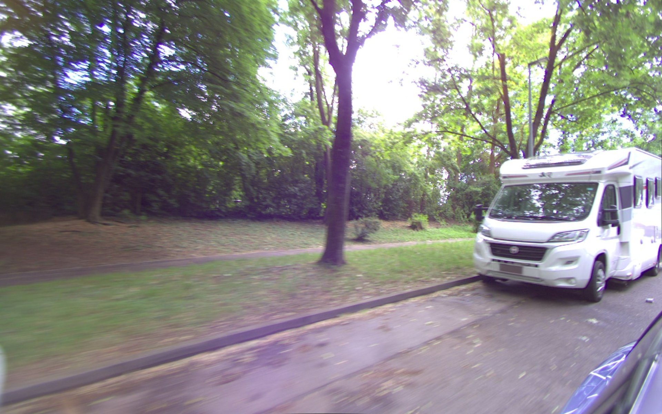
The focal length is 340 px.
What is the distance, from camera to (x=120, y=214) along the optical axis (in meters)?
14.7

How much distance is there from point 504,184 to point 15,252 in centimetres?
1273

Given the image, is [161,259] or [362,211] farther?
[362,211]

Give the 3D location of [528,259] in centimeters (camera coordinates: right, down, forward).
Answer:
(346, 93, 588)

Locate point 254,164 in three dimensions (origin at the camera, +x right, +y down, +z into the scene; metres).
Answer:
(-3.73, -1.92, 17.86)

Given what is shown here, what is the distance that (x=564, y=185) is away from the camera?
22.8 ft

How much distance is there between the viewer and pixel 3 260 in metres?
8.66

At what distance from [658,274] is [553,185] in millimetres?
3573

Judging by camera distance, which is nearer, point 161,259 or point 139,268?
point 139,268

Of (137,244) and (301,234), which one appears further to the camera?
(301,234)

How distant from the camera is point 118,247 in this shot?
10.9 m

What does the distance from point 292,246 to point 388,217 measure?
1013 cm

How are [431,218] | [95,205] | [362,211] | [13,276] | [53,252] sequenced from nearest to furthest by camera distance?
1. [13,276]
2. [53,252]
3. [95,205]
4. [362,211]
5. [431,218]

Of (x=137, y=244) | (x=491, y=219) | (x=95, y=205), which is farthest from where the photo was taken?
(x=95, y=205)

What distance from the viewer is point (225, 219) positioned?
53.9 ft

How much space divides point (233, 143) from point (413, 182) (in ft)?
37.8

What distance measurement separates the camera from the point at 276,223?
17074 millimetres

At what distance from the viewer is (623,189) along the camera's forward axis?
643cm

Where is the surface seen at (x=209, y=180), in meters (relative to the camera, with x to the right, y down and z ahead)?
(-5.54, -1.02, 16.19)

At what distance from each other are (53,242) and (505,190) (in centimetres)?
1286

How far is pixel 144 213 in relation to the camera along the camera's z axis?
15232mm

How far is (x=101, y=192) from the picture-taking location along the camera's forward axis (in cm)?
1375

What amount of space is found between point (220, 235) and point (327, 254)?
744cm
